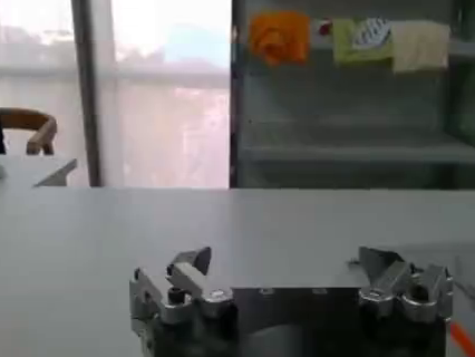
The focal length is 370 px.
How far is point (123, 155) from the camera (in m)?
1.830
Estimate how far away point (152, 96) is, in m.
1.750
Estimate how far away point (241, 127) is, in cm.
149.9
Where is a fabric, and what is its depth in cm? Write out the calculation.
Location: (279, 30)
Opposite edges: (249, 38), (309, 38)
Apparent size = 309 − 249 = 60 px
Physical size ≈ 18.6 cm
Distance from the camera = focal length × physical size ÷ apparent size = 370 × 18.6 ÷ 60 = 114.7 cm
